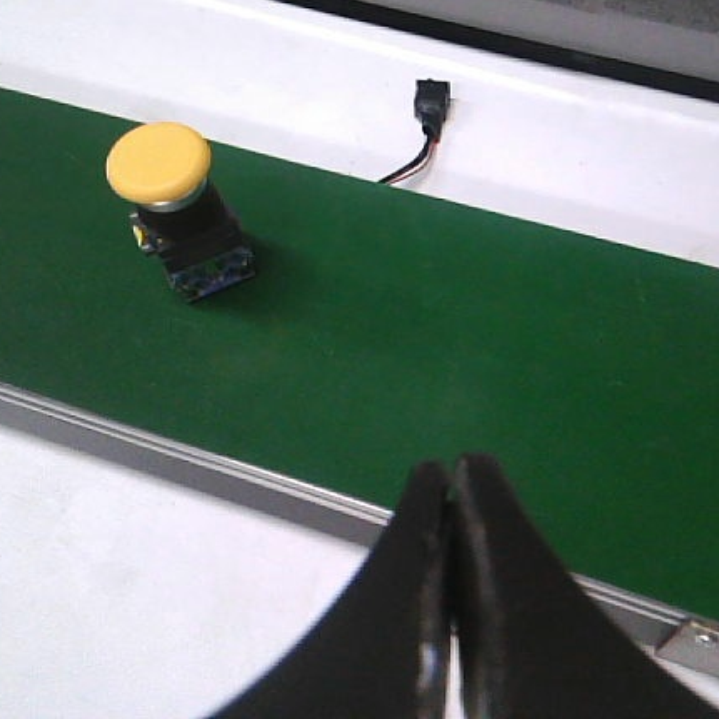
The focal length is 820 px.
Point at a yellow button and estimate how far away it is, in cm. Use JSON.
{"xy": [160, 160], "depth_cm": 30.2}
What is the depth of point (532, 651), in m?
0.069
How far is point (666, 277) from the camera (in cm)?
36.1
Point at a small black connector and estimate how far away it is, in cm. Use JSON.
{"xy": [431, 92], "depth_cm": 49.8}
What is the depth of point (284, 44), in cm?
54.4
